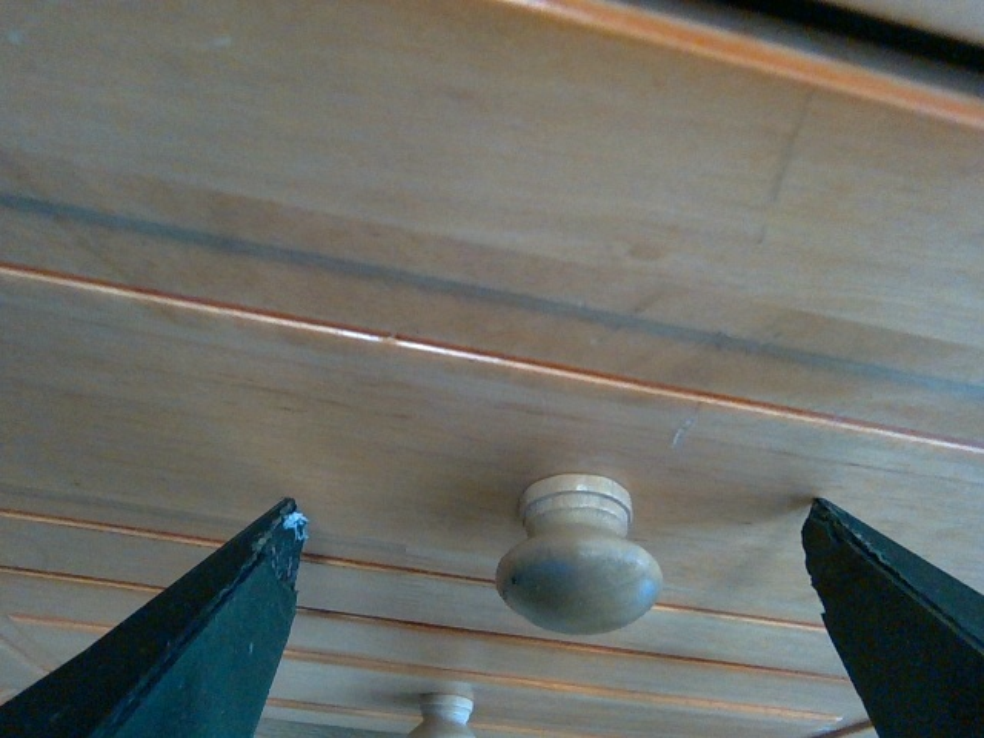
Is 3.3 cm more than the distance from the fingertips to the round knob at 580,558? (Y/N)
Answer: Y
